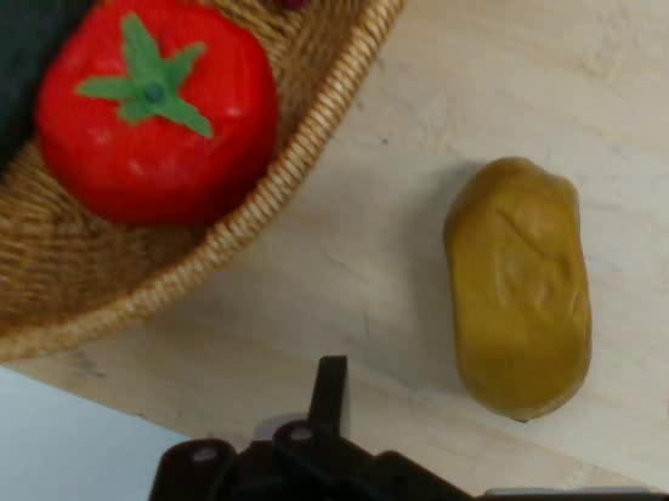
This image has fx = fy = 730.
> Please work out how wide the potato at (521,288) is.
45 millimeters
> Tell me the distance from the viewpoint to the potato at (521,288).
239 millimeters
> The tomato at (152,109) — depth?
229 millimeters
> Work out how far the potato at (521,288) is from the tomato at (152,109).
129 millimeters
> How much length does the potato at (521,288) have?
92 millimeters
